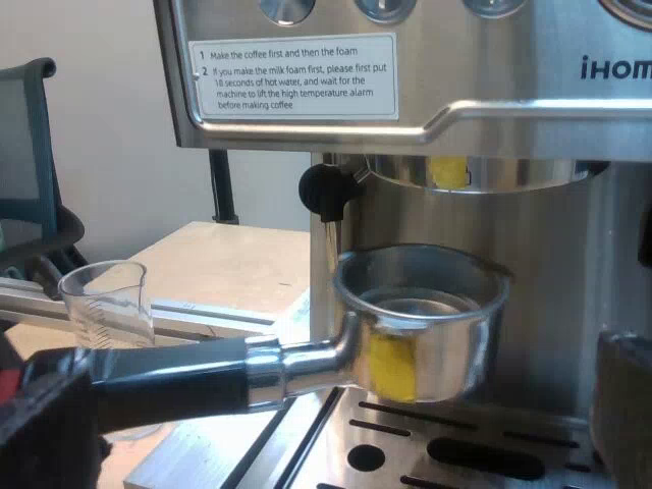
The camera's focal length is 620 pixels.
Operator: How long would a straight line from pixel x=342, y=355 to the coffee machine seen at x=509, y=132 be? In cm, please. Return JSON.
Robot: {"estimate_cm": 9.3}
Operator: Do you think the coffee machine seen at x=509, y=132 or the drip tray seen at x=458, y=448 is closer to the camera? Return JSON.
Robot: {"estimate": "coffee machine"}
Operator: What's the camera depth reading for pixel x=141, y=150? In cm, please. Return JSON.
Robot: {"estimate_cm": 130.8}
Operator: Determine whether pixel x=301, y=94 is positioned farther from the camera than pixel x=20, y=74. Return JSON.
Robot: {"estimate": false}
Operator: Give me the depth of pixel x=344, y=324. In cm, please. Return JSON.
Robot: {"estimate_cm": 21.9}
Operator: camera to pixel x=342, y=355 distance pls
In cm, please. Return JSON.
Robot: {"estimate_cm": 21.8}
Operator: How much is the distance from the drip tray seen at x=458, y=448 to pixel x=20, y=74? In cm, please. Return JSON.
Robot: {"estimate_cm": 109.3}
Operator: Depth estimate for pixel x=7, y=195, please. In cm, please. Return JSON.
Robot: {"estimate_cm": 120.6}
